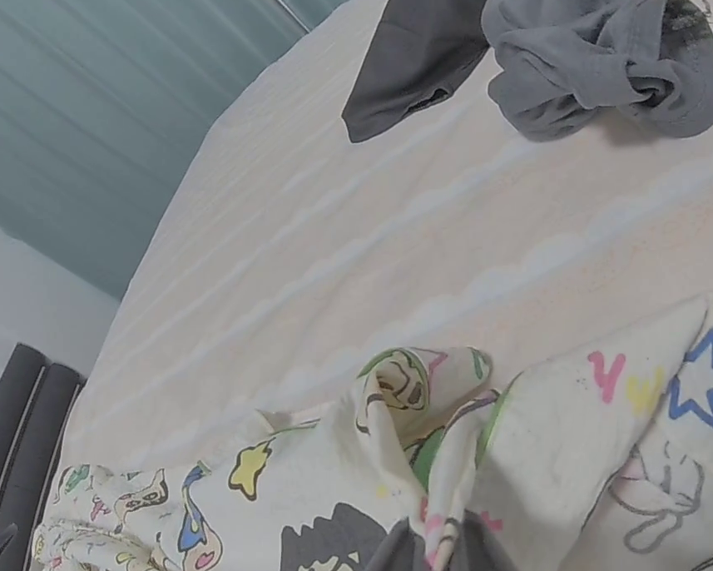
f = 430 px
What depth does the camera see the surface at (633, 431) at? The surface at (633, 431) appears at a camera distance of 87 mm.
Judge whether the surface at (112, 4) lies more than 3000 mm away from the camera. No.
Check whether the surface at (308, 230) lies at a greater depth than the surface at (674, 499). Yes.
For this image, is the surface at (55, 320) less than 4000 mm away from the camera? Yes.
How far is the surface at (381, 1) beyond the surface at (459, 295) as seen from the camera? From the viewpoint, the surface at (381, 1) is farther than the surface at (459, 295) by approximately 516 mm.
